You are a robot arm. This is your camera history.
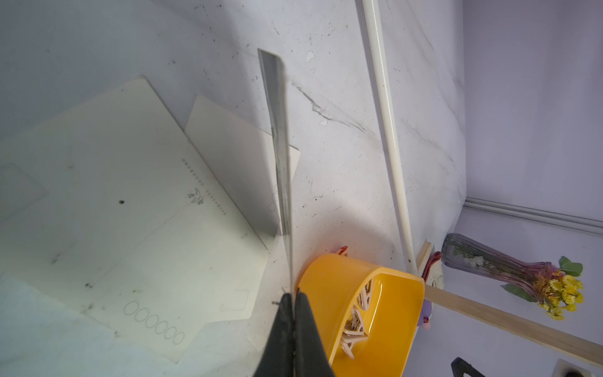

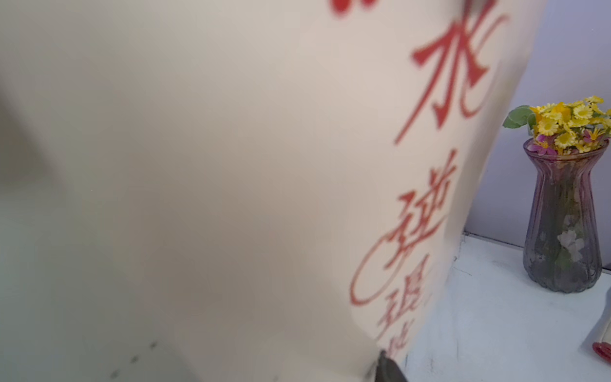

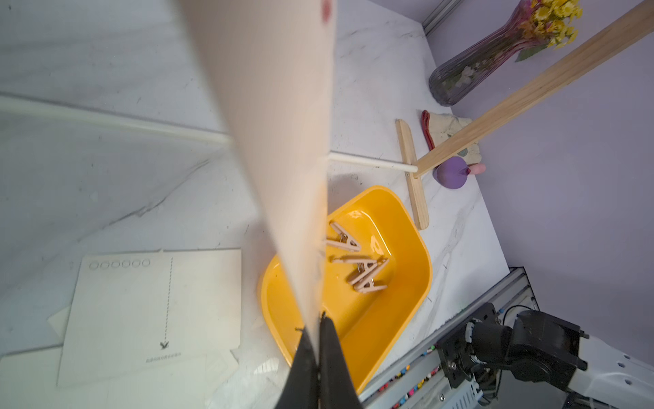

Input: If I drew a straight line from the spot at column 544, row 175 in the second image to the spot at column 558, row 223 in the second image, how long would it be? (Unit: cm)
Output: 7.0 cm
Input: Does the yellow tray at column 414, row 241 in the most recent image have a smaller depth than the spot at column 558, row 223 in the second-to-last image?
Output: Yes
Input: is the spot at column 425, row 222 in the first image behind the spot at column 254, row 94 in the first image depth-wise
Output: Yes
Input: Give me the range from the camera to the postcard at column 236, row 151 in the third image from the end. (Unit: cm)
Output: 15.1 cm
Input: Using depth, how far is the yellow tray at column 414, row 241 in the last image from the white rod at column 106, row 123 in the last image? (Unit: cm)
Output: 41.3 cm
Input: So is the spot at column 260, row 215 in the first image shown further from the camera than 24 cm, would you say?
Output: No
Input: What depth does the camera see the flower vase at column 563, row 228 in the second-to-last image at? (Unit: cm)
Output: 45.7 cm
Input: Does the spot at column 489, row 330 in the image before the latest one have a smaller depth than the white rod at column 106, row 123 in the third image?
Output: No
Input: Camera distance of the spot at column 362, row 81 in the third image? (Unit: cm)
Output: 48.3 cm
